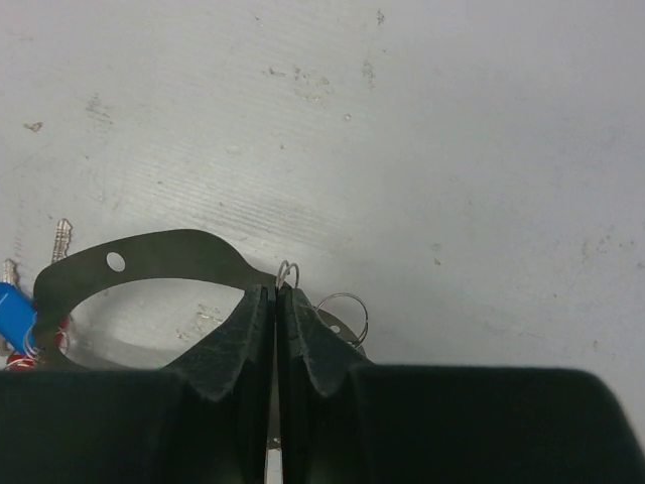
<question>What's the camera's distance to the point at (430, 31)? Answer in cm. Round it.</question>
<answer>25 cm.</answer>
<question>how far between the point at (469, 324) and the point at (404, 109)
Answer in cm. Round it.</question>
<answer>12 cm.</answer>
<question>Distance of the point at (623, 116) relative to the point at (37, 57)? Answer in cm. Round it.</question>
<answer>33 cm.</answer>
<question>Let me know the depth of the point at (222, 75). Answer in cm. Round it.</question>
<answer>24 cm.</answer>
<question>Camera distance of the point at (317, 238)? Answer in cm. Round it.</question>
<answer>24 cm.</answer>
